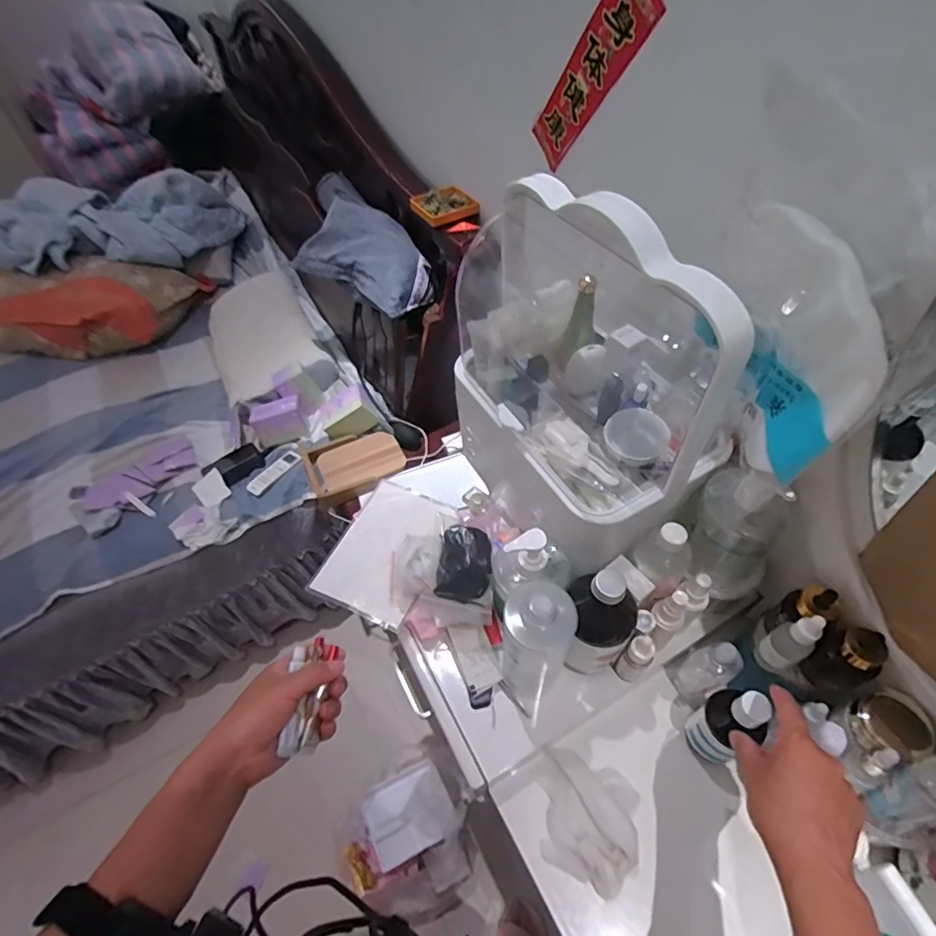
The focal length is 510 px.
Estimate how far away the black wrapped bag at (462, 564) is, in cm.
56.7
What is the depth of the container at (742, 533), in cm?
52.0
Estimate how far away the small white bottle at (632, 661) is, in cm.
52.9
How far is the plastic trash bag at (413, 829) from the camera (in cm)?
108.4
